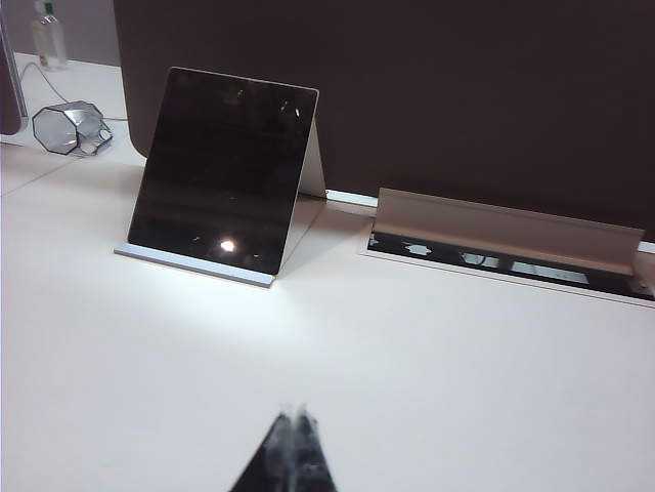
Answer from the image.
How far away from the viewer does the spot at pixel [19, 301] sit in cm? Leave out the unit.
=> 47.9
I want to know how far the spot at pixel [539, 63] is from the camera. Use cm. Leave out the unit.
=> 57.5
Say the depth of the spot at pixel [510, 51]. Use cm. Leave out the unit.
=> 57.7
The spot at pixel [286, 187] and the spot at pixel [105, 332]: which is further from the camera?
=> spot at pixel [286, 187]
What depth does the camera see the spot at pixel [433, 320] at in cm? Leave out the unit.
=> 51.6
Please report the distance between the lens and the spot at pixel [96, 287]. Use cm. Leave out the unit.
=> 51.2
